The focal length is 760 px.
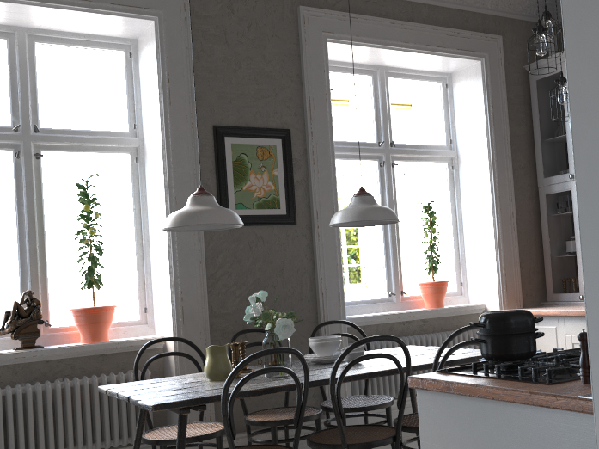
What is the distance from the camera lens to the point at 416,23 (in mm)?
5480

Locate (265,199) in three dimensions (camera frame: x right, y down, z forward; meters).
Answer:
(-0.21, -0.15, 4.84)

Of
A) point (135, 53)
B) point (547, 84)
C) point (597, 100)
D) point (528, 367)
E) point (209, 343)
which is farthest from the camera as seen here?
point (547, 84)

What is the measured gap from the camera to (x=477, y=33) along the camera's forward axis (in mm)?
5740

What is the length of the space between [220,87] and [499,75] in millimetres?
2294

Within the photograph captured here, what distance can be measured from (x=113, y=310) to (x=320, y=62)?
2.07 m

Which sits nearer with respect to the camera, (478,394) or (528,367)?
(478,394)

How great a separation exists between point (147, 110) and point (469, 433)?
333 centimetres

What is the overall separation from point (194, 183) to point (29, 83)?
1.12 metres

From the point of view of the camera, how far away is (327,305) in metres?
4.93

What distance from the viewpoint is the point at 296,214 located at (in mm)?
4934

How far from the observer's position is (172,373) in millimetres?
4525

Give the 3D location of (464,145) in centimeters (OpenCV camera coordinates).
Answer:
(131, -62, 596)

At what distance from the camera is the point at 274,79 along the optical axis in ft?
16.3

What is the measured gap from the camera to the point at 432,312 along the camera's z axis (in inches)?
218

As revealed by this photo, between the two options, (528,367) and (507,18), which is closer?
(528,367)

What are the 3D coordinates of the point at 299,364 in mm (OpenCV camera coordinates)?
(1, 755, 4111)

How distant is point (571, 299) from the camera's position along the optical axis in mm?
5551

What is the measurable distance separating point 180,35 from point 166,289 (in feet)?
4.96

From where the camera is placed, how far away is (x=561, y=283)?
5.65m

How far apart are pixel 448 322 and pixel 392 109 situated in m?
5.07

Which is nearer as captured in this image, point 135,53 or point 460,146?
point 135,53

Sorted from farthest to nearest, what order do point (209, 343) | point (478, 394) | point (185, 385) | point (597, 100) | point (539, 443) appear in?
point (209, 343) > point (185, 385) > point (478, 394) > point (539, 443) > point (597, 100)
